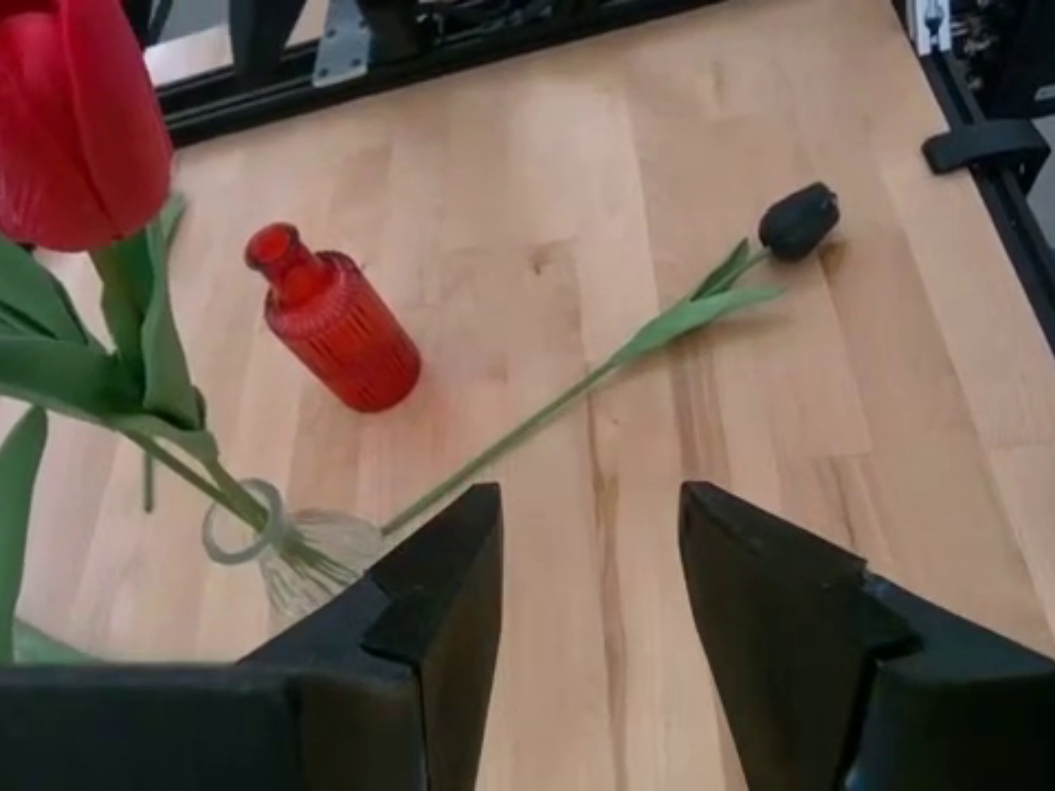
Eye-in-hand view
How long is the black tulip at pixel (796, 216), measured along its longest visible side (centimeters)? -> I'd guess 4.4 cm.
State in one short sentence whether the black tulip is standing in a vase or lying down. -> The black tulip is lying down on the tabletop.
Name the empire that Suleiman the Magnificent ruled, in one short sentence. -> Suleiman the Magnificent ruled the Ottoman Empire.
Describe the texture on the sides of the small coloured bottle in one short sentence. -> Its sides are ribbed with ridges running along its height.
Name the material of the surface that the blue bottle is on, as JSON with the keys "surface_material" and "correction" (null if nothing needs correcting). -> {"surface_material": "wood", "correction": "The bottle is red, not blue."}
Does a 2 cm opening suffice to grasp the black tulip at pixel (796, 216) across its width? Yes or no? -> no
